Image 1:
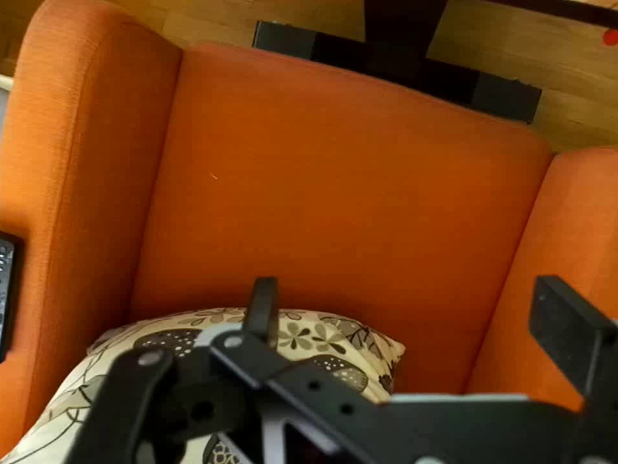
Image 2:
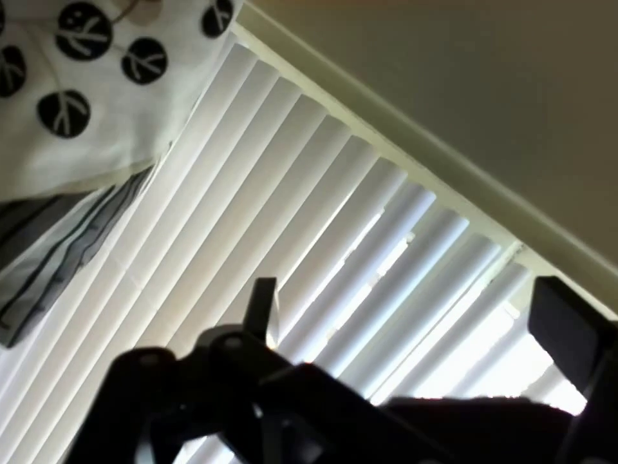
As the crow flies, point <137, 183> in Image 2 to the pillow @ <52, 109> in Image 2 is 5.8 cm.
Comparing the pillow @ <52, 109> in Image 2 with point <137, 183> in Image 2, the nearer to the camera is the pillow @ <52, 109> in Image 2.
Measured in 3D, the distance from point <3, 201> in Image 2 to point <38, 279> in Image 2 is 4.1 cm.
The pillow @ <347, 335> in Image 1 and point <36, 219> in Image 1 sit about 41.0 cm from each other.
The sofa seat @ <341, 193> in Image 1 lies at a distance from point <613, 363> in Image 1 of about 60.7 cm.
